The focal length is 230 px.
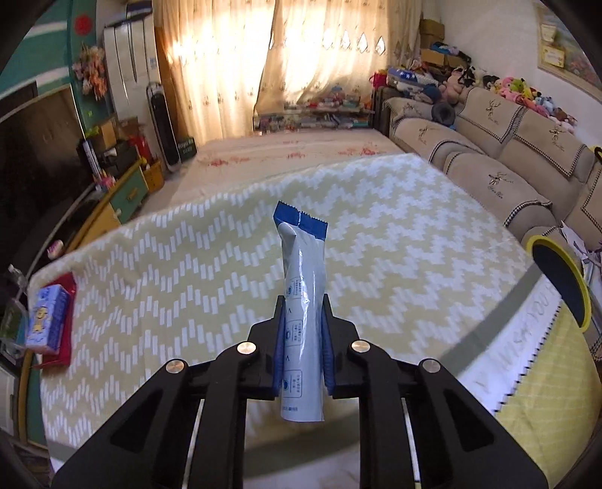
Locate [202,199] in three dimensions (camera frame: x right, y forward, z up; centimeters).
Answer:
(-10.2, 22.8, 5.2)

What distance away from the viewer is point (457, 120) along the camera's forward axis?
1.489m

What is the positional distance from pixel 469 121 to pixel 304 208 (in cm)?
212.9

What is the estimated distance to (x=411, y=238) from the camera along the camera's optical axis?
0.216 m

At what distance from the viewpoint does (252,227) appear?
22.3 centimetres

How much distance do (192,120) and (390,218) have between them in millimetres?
2657

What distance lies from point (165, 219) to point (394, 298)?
8.93 inches

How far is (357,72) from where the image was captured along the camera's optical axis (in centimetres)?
200.6

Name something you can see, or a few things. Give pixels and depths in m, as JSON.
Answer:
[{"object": "held wrapper", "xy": [303, 301], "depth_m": 0.106}]

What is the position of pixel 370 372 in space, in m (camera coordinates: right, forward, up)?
(0.022, 0.062, -0.039)

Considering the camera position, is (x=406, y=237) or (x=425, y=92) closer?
(x=406, y=237)

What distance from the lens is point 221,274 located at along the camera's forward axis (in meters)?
0.189

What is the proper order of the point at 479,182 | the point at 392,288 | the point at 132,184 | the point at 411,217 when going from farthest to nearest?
the point at 132,184
the point at 479,182
the point at 411,217
the point at 392,288

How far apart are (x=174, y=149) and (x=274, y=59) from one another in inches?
55.16

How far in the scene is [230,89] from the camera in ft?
6.467

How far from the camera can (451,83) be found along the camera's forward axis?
1459mm

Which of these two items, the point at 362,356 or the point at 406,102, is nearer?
the point at 362,356

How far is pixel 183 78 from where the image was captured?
5.685 ft
